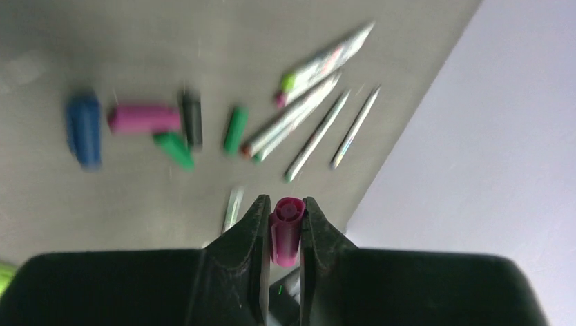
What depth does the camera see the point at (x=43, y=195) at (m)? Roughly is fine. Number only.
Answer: 0.17
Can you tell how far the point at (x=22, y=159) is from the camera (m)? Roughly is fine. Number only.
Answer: 0.15
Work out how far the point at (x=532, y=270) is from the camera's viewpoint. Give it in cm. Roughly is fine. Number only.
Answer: 59
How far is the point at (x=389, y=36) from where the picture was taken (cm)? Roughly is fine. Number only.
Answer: 37
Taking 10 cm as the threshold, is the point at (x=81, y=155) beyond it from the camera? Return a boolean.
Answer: true
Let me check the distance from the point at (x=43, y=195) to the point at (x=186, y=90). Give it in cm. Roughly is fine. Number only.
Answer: 10
